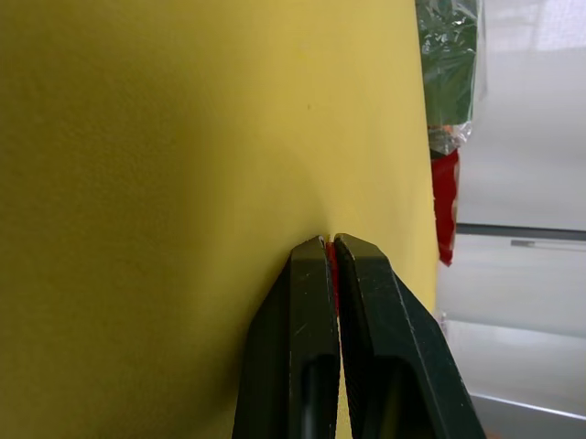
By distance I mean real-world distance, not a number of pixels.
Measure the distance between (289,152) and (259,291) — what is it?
0.112ft

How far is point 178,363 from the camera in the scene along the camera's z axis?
6.1cm

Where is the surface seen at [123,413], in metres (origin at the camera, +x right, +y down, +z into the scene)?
(-0.026, 0.031, 0.055)

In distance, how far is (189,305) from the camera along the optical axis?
0.06m

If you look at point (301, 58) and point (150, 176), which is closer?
point (150, 176)

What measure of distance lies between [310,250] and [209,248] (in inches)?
1.02

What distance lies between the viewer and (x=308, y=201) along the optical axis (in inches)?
3.81

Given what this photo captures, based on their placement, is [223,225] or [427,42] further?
[427,42]

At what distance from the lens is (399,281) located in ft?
0.23

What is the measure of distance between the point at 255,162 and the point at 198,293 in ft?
0.10

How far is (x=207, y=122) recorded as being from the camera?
2.64 inches

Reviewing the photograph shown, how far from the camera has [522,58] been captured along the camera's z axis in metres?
0.78

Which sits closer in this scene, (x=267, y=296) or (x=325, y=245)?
(x=267, y=296)

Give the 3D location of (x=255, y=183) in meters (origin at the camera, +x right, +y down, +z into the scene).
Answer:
(-0.007, -0.007, 0.076)

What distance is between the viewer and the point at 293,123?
0.294 ft

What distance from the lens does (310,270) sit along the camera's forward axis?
73 millimetres
